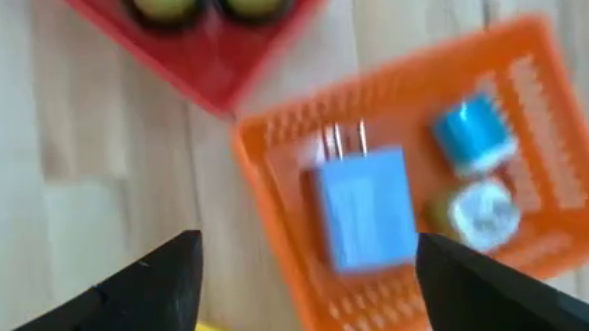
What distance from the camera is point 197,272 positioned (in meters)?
0.10

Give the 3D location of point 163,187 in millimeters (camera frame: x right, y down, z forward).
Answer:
(-70, 12, 238)

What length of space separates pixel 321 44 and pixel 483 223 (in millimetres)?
126

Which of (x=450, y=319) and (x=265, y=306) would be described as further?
(x=265, y=306)

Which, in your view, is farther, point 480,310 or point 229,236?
point 229,236

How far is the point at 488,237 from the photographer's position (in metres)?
0.22

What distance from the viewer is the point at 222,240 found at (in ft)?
0.79

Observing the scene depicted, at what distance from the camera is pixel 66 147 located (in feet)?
0.76

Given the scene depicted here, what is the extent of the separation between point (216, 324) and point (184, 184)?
0.08 m

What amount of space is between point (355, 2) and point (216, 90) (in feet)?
0.31

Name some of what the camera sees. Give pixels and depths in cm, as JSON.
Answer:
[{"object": "small blue roll", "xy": [467, 129], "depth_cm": 23.2}, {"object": "blue plug block", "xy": [365, 212], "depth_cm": 22.4}, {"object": "orange basket", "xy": [520, 75], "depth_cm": 22.8}]

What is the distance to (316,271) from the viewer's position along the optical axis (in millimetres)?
243

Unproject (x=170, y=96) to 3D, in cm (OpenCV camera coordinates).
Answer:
(-6.7, -3.7, 24.1)

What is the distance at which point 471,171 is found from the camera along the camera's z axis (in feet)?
0.79

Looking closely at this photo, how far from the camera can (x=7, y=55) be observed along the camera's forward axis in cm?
23.0

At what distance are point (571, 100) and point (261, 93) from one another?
0.485 feet

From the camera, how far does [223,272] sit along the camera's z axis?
0.24 meters

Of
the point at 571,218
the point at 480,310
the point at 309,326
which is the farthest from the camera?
the point at 571,218
